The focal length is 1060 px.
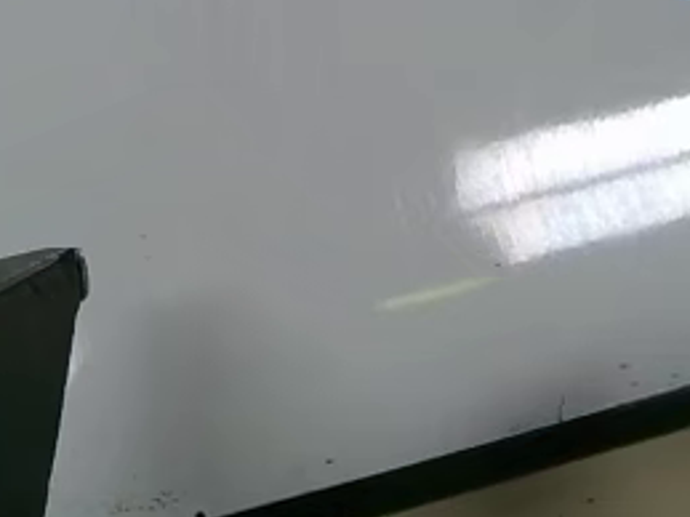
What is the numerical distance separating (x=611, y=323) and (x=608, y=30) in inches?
1.61

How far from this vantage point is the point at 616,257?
13.5 centimetres

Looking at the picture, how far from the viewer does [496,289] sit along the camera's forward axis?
133mm

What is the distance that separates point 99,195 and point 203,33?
0.026 meters

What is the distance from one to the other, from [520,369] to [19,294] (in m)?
0.066

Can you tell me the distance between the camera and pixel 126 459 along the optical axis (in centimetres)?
12.6

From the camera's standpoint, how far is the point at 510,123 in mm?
139

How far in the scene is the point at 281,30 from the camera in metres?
0.141

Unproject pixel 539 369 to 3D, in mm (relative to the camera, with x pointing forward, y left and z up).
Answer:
(131, -24, -14)

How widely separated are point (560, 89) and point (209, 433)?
0.210ft

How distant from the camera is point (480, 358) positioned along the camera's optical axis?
13.1 cm

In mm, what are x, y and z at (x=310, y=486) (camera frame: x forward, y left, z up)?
(126, 4, -27)

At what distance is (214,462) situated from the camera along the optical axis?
0.415 feet

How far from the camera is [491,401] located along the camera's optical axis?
130mm

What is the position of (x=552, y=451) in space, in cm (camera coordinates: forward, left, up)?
(12.9, -2.5, -2.3)

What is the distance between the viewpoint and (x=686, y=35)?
0.143 metres

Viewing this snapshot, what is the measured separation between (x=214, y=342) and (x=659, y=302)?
5.6 centimetres
